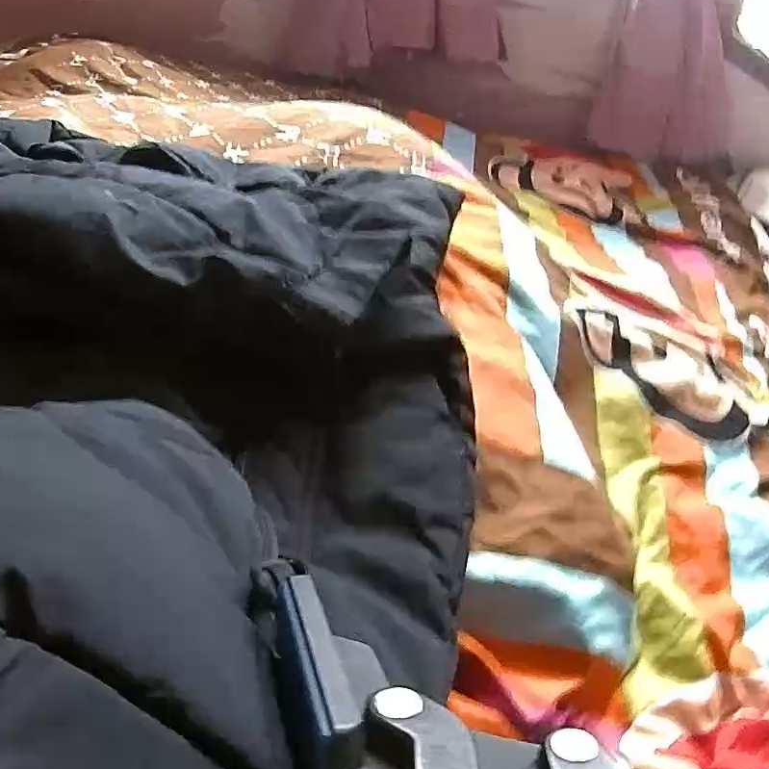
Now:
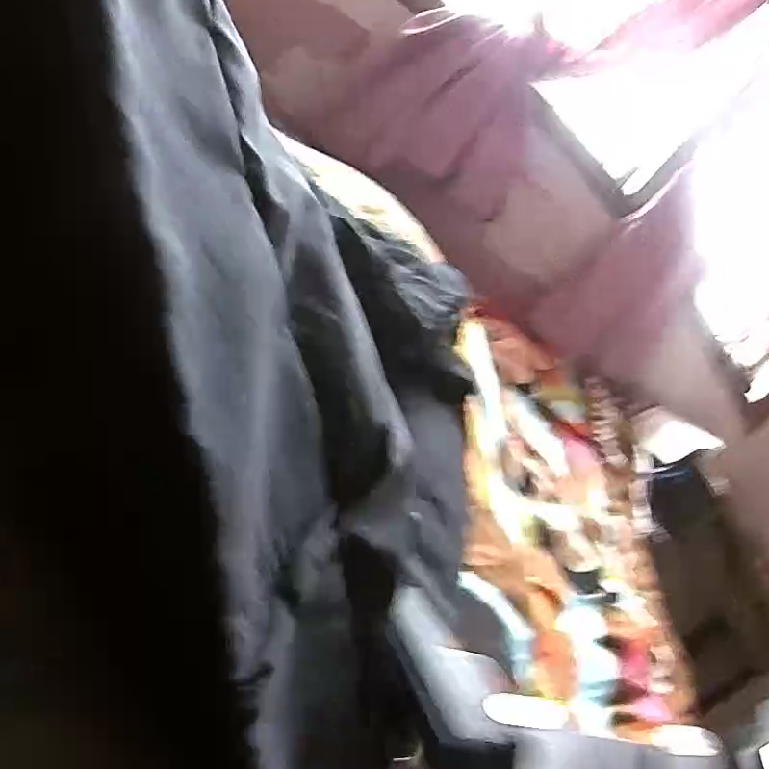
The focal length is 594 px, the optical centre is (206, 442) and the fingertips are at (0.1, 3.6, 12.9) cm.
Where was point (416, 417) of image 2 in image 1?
[378, 417]
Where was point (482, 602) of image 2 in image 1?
[525, 585]
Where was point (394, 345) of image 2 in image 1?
[325, 352]
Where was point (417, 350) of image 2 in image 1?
[348, 343]
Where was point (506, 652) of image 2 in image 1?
[575, 622]
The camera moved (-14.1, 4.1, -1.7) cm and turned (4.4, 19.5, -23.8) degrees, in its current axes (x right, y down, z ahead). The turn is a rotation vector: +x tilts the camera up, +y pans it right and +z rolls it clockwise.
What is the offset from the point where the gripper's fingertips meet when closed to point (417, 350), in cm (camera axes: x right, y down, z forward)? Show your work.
Match in image 1: (348, 343)
Lens distortion: small
Corrected for the turn = (348, 343) rotated by (-4.4, -19.5, 23.8) degrees = (166, 413)
Disparity in x = 166 - 417 = -251 px
Pixels from centre = 166 - 206 = -40 px
Depth = (focal length · move right - pixels from centre · move ahead) / disparity = (594 · (-14.1) - (-40) · (-1.7)) / (-251) = (-8375.4 - 68) / (-251) = -8443.4 / (-251) = 33.6 cm
Right of the camera ≈ 12.6 cm
Down from the camera ≈ -5.5 cm
Offset = (right, down, depth) - fingertips = (12.6, -5.5, 33.6) - (0.1, 3.6, 12.9) = (12.5, -9.1, 20.7) cm
If I closed now, would that point be between the fingertips? no
